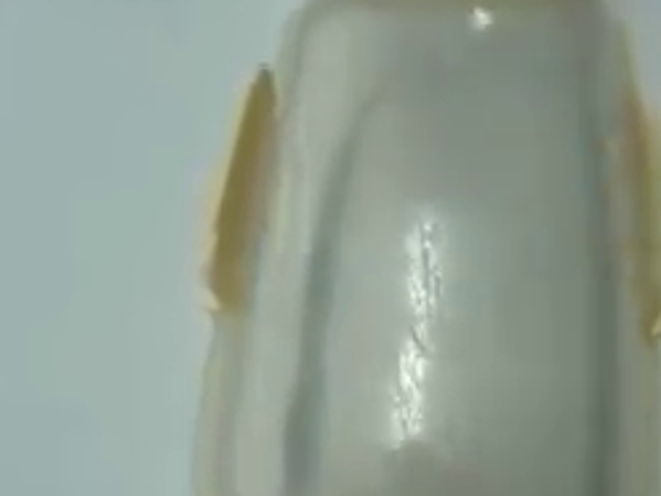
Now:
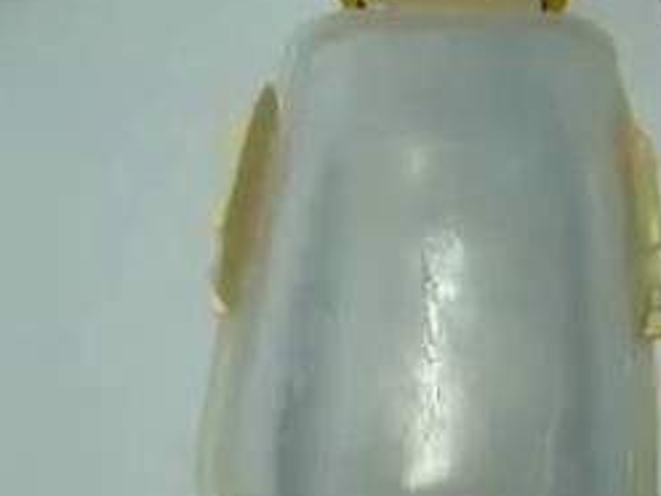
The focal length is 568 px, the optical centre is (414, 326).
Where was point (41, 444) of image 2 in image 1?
[182, 25]
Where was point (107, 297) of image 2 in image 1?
out of view
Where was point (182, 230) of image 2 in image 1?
out of view
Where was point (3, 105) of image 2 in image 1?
out of view
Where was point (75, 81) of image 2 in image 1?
out of view
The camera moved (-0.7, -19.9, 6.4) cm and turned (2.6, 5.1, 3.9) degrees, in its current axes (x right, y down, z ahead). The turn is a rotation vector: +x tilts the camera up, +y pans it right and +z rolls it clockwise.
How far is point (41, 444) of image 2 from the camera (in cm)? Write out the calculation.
Same point in image 1: (182, 25)
Lens distortion: too large to triangulate
Depth ≈ 20.1 cm
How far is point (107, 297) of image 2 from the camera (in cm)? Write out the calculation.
Same point in image 1: out of view, so can't triangulate
Depth ≈ 22.2 cm
